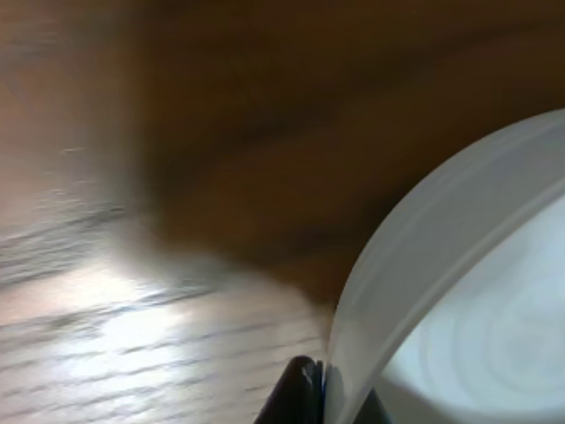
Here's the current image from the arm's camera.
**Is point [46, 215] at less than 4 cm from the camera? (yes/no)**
no

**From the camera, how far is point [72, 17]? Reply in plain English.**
Point [72, 17] sits about 9.0 cm away.

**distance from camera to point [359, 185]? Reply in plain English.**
Close to 10.4 cm.

